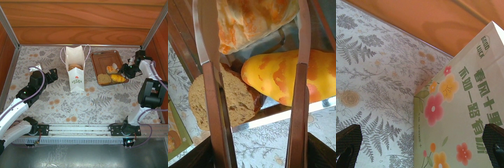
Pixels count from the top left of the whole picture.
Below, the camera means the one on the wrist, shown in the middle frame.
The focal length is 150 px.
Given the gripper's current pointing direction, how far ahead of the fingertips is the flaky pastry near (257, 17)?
3.1 in.
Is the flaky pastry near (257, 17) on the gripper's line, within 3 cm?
No.
